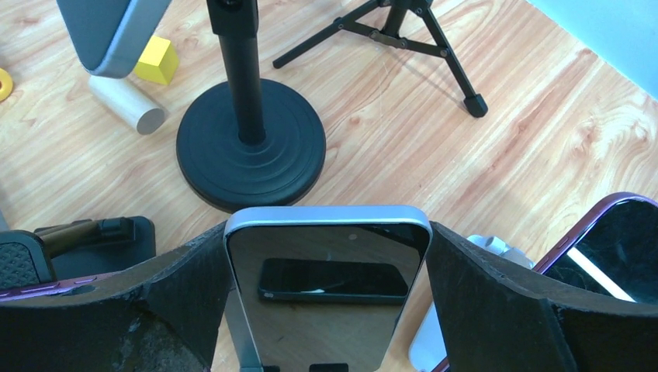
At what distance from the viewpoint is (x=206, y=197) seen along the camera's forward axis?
238 millimetres

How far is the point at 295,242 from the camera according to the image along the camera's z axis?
11.7 centimetres

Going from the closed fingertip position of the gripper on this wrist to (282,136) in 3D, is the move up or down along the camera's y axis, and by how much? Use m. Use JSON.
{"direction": "up", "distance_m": 0.057}

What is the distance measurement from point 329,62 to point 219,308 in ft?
0.793

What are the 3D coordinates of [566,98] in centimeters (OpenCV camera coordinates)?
(23.2, -9.1, 33.2)

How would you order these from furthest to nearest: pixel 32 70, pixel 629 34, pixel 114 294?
pixel 629 34 → pixel 32 70 → pixel 114 294

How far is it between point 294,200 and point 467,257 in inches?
6.46

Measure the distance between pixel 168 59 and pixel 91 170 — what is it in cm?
10.2

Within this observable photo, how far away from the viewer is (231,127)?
0.248m

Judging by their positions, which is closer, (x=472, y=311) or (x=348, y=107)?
(x=472, y=311)

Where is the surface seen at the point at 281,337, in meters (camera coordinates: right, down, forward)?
(-0.027, 0.076, 0.170)

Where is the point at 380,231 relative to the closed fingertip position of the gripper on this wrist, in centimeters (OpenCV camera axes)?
(1.7, -0.3, -3.6)

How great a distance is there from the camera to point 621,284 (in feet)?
0.470

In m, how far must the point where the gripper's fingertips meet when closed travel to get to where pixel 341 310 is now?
0.038

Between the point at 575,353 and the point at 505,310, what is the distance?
0.022 metres

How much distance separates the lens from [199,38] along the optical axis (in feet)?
0.953

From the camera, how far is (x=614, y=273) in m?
0.143

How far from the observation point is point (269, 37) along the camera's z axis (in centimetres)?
30.2

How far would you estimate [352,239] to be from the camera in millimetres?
116

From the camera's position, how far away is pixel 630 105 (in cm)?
34.1

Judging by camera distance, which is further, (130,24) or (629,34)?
(629,34)

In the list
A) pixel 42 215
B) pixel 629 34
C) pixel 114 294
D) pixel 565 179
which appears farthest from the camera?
pixel 629 34

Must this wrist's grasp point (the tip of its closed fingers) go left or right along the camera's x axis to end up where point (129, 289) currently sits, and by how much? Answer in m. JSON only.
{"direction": "left", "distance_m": 0.045}

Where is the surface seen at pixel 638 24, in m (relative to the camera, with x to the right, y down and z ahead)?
(0.349, -0.189, 0.382)

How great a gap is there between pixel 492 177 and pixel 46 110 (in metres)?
0.360

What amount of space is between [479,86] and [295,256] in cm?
27.9

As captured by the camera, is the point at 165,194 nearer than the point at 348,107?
Yes
